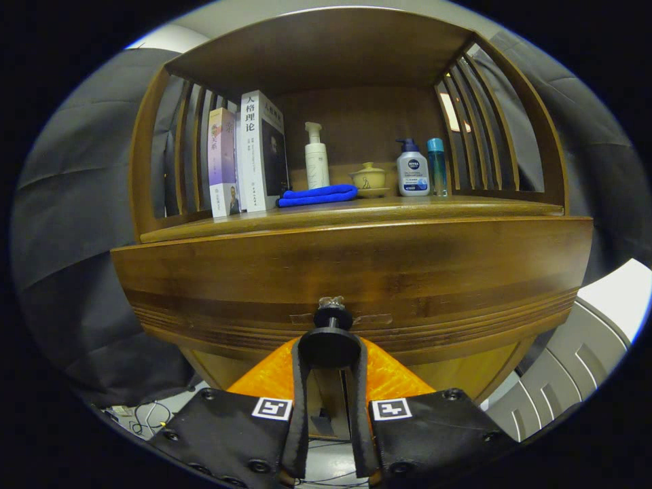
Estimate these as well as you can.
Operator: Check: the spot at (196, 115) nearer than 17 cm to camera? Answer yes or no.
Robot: No.
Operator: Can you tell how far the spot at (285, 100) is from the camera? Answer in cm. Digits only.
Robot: 46.3
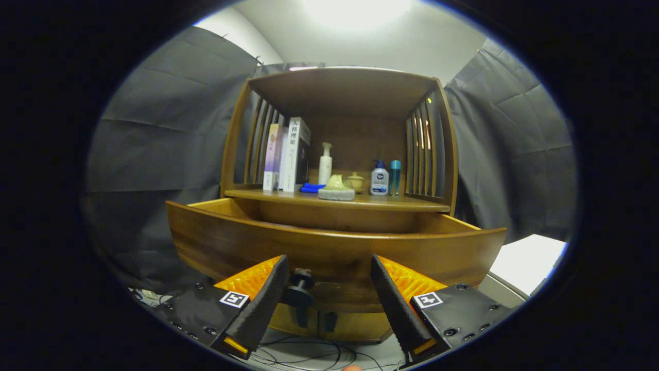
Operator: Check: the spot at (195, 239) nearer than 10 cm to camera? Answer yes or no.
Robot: No.
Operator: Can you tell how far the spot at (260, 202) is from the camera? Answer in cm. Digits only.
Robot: 46.9
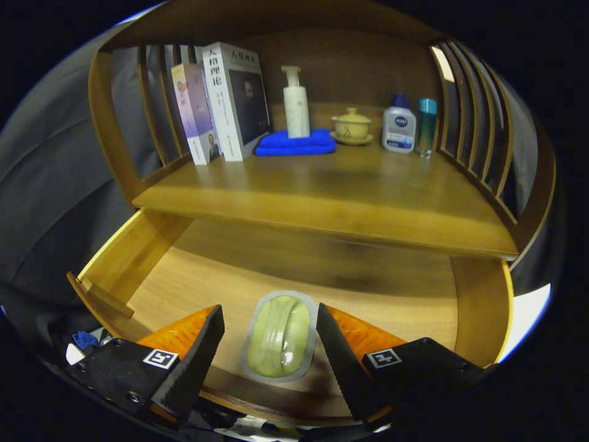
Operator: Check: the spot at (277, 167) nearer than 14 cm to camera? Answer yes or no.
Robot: No.
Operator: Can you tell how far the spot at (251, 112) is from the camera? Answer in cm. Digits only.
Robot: 31.1
